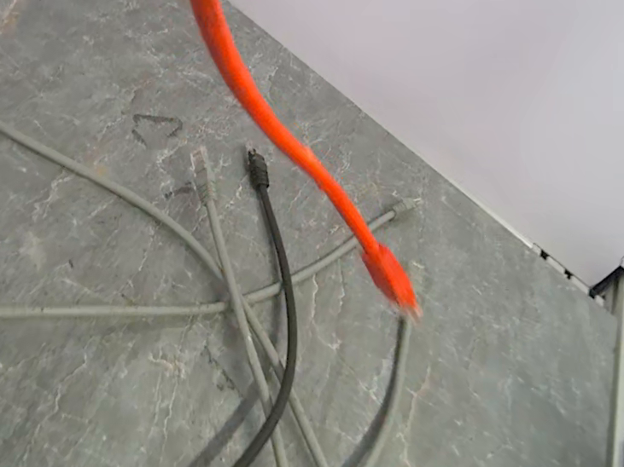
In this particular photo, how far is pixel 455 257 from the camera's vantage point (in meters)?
0.528

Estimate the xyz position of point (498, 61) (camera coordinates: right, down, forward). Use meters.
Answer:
(0.192, -0.170, 0.615)

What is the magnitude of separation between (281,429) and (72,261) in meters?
0.154

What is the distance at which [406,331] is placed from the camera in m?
0.436

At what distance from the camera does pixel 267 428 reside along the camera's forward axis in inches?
11.86

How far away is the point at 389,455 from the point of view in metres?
0.366

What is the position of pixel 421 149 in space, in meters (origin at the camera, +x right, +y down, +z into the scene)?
(0.124, -0.094, 0.686)

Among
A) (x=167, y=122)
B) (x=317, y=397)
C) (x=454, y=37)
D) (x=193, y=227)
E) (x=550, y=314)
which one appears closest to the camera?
(x=317, y=397)

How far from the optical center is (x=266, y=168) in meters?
0.476

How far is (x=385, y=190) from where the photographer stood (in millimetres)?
541

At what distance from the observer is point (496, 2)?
592 millimetres

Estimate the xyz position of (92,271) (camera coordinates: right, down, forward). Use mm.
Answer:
(-133, 21, 338)

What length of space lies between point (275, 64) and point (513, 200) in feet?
0.999

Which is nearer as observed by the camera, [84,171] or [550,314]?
[84,171]

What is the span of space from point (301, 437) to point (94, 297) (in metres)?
0.143

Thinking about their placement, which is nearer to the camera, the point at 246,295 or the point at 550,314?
the point at 246,295

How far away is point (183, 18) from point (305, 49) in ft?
0.569

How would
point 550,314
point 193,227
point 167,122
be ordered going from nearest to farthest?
1. point 193,227
2. point 167,122
3. point 550,314

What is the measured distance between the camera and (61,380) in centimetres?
29.1

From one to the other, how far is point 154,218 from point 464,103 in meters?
0.398

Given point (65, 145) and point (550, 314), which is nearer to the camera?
point (65, 145)

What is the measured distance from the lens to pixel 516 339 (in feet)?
1.633

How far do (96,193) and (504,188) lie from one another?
1.525 feet
